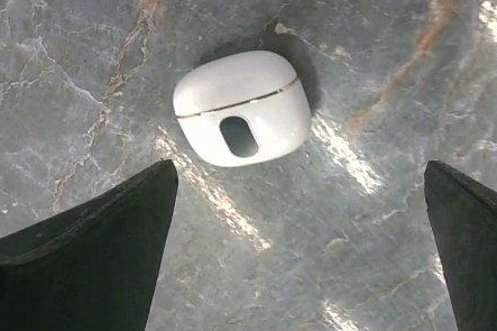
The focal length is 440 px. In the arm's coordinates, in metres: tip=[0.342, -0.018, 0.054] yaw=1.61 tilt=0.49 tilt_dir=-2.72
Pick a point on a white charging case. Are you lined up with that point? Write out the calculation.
White charging case: at (241, 108)
Where the gripper would land: (320, 117)
Gap right in the image ≈ -0.026 m
Gap up in the image ≈ 0.013 m
Image right, in the arm's axes = (cos(yaw), sin(yaw)) = (cos(1.61), sin(1.61)) = (-0.039, 0.999)
Image up, in the arm's axes = (-sin(yaw), cos(yaw)) = (-0.999, -0.039)
Move = gap right * image right + gap up * image up = -0.026 * (-0.039, 0.999) + 0.013 * (-0.999, -0.039) = (-0.012, -0.026) m
Goal = tip + move = (0.342, -0.018) + (-0.012, -0.026) = (0.330, -0.044) m
Distance to move = sqrt((-0.012)^2 + (-0.026)^2) = 0.029 m
Lined up (within 0.02 m)? 0.029 >= 0.02, so no
